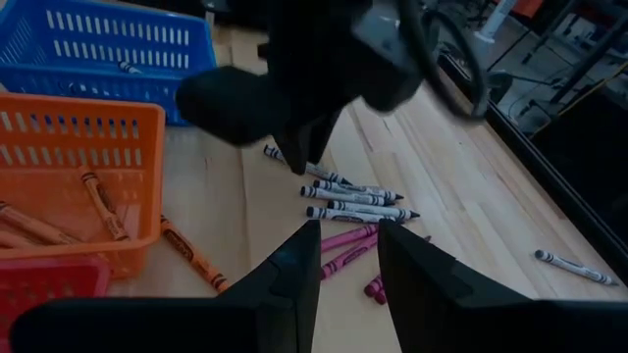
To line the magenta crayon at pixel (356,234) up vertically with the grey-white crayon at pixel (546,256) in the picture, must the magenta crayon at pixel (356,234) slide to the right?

yes

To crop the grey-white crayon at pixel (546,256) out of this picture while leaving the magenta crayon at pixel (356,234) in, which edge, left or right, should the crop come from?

right

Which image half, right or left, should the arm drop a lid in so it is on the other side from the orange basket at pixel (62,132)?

right

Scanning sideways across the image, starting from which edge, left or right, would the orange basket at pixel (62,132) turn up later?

right

